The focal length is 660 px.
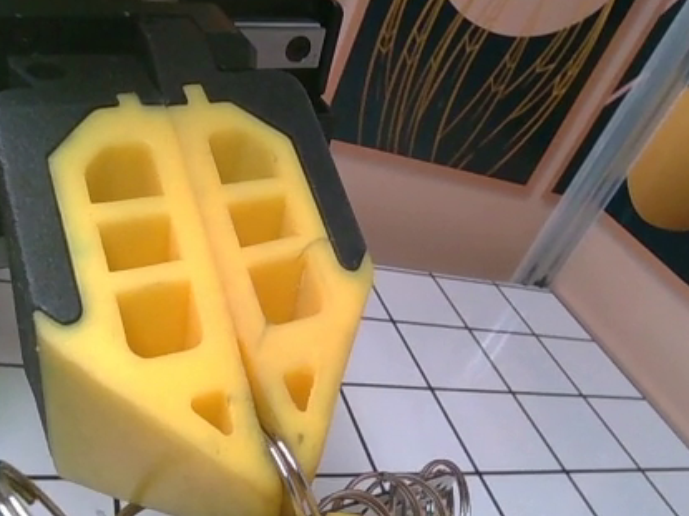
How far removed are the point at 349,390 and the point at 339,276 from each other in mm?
487

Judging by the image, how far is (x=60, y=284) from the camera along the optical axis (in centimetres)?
8.3

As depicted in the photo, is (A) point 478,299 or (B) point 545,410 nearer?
(B) point 545,410

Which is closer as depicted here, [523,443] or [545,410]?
[523,443]

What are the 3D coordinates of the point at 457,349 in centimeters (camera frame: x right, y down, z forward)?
(11.9, 9.8, 70.1)

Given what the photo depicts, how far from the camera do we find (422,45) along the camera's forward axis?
73.6 centimetres

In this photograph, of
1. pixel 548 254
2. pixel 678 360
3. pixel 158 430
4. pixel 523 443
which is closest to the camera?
pixel 158 430

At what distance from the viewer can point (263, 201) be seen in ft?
0.336

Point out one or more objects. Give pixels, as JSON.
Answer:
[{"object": "ring", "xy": [294, 481]}]

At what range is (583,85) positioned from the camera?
0.832 metres

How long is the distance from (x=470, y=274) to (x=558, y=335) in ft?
0.584

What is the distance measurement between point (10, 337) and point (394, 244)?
0.510m

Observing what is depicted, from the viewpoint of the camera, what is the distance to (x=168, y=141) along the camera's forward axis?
100mm

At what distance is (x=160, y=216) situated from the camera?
3.68 inches

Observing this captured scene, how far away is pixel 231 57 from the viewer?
0.116m

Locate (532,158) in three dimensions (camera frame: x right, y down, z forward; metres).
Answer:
(0.240, -0.126, 0.873)

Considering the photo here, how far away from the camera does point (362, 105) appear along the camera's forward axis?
75.1cm

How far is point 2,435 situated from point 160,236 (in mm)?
383
